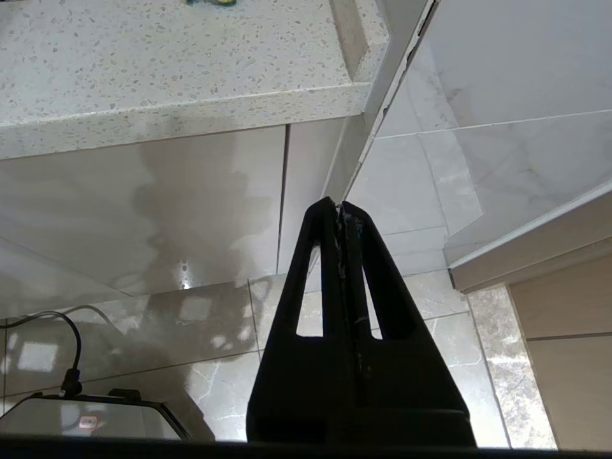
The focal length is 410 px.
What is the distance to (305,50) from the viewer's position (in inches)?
11.25

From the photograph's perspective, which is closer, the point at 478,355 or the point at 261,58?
the point at 261,58

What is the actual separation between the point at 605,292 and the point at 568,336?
0.169 m

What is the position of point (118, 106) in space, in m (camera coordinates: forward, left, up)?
(0.259, 0.119, 0.079)

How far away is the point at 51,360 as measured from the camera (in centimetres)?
96.6

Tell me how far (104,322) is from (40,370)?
184 millimetres

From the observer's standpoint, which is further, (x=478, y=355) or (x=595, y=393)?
(x=478, y=355)

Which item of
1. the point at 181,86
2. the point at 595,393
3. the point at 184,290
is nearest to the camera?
the point at 181,86

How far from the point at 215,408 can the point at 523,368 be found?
779 millimetres

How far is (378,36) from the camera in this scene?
25.5cm

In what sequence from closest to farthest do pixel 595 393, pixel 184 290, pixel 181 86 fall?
pixel 181 86 → pixel 595 393 → pixel 184 290

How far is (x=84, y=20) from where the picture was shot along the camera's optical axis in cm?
27.8

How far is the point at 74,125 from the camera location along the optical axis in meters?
0.264

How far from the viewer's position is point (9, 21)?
0.896 ft

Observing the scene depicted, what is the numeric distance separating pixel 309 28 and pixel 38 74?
184 mm

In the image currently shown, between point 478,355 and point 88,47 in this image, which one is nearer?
point 88,47

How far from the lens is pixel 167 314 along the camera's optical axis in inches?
39.13

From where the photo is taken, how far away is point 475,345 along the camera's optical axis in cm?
107.4

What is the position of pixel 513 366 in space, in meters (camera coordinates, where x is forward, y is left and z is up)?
(1.054, -0.536, -0.351)

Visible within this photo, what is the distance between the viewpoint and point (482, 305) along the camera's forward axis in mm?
1089

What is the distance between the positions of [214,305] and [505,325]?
2.483 feet

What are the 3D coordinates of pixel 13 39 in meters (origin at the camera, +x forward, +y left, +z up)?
(0.270, 0.195, 0.127)

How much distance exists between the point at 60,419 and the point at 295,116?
0.736 metres
